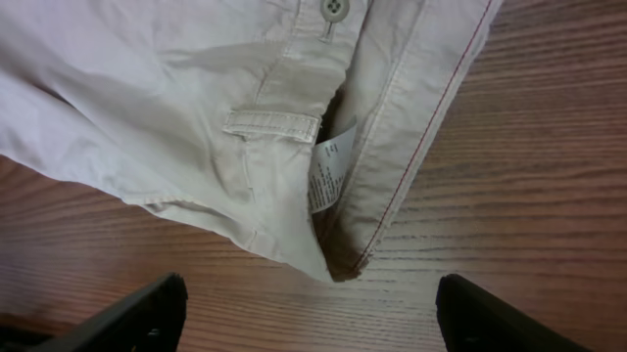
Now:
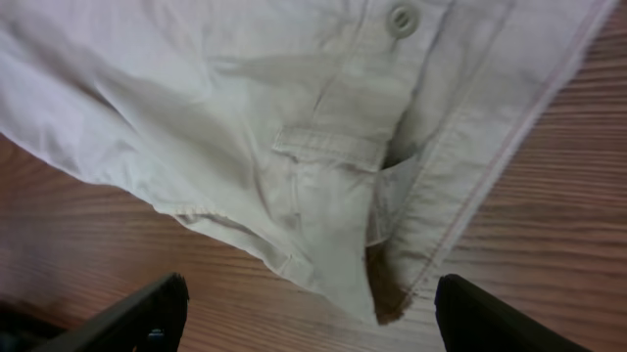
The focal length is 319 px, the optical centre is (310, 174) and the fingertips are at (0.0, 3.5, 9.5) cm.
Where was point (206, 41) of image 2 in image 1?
[156, 37]
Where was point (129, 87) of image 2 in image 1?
[85, 84]
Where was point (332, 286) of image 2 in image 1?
[290, 252]
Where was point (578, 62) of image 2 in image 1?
[487, 34]
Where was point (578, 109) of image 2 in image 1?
[494, 75]
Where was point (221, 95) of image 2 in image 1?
[176, 86]
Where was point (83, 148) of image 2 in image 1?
[45, 144]
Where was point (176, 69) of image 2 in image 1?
[131, 67]
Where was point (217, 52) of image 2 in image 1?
[167, 46]
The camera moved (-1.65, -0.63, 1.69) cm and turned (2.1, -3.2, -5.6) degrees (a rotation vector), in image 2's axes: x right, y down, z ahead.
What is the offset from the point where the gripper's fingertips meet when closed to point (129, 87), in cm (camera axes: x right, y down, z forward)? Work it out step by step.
Match in image 1: (85, 84)
Lens distortion: small
With the camera's turn undone = (85, 84) rotated by (-2.1, 3.2, 5.6) degrees = (122, 80)
Parallax in x = 122 - 129 = -7 px, too small to triangulate
Depth ≈ 24.3 cm
Right of the camera = (x - centre x) * depth / focal length = (129 - 310) * 24.3 / 319 = -13.8 cm
Down from the camera = (y - centre y) * depth / focal length = (87 - 174) * 24.3 / 319 = -6.6 cm
Offset = (right, down, depth) - fingertips = (-13.8, -6.6, 24.3) - (0.0, 3.5, 9.5) = (-13.8, -10.1, 14.8) cm
Between the fingers? no
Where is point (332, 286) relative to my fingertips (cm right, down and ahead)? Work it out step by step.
Match in image 1: (290, 252)
Lens distortion: small
With the camera's turn undone = (290, 252) rotated by (-2.1, 3.2, 5.6) degrees = (300, 263)
Parallax in x = 300 - 332 = -32 px
Pixels from centre = 300 - 310 = -10 px
Depth = (focal length * move right - pixels from centre * move ahead) / parallax = (319 * (-1.65) - (-10) * 1.69) / (-32) = (-526.35 - (-16.9)) / (-32) = -509.45 / (-32) = 15.9 cm
Right of the camera = (x - centre x) * depth / focal length = (332 - 310) * 15.9 / 319 = 1.1 cm
Down from the camera = (y - centre y) * depth / focal length = (286 - 174) * 15.9 / 319 = 5.6 cm
Offset = (right, down, depth) - fingertips = (1.1, 5.6, 15.9) - (0.0, 3.5, 9.5) = (1.1, 2.1, 6.4) cm
Between the fingers? no
